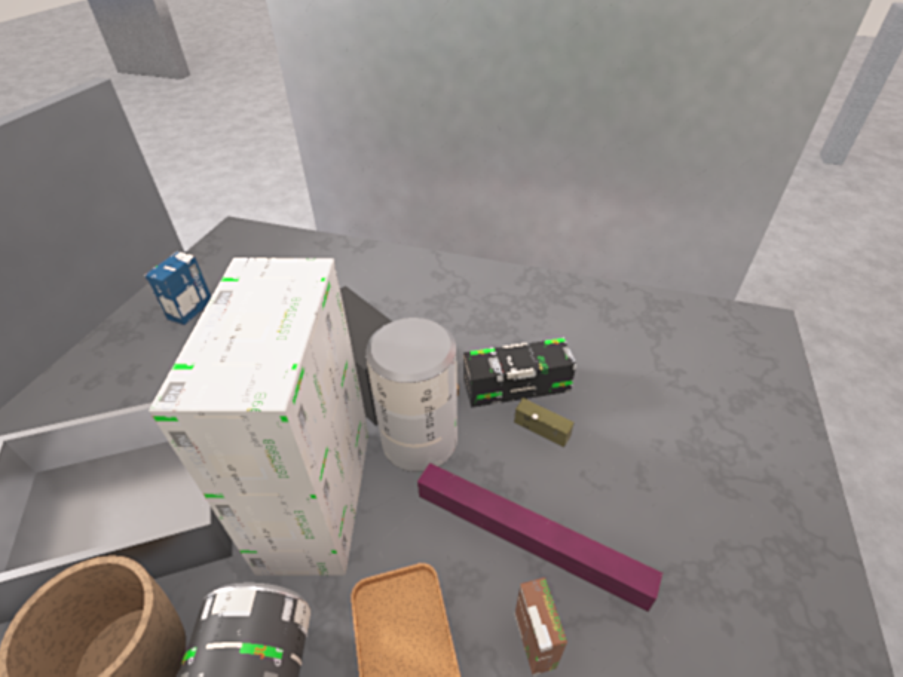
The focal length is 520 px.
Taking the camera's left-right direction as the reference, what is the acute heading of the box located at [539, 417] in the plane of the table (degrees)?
33°
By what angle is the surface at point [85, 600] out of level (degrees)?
87°
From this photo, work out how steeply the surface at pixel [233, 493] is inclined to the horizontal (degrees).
90°
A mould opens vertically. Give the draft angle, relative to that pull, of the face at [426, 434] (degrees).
0°
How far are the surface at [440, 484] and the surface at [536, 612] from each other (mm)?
123 millimeters
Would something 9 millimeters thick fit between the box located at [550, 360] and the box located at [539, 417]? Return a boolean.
true
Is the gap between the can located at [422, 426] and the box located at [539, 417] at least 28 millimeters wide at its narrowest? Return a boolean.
true
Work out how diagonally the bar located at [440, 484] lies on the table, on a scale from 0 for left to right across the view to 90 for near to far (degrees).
29°
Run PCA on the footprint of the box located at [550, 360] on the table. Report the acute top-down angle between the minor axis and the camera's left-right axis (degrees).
80°
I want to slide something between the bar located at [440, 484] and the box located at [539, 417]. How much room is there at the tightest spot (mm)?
80 millimeters
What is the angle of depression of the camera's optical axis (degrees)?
44°
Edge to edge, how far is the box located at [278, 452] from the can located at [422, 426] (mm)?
14 millimeters
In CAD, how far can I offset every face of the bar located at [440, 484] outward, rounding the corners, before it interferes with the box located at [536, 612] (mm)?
34 millimeters
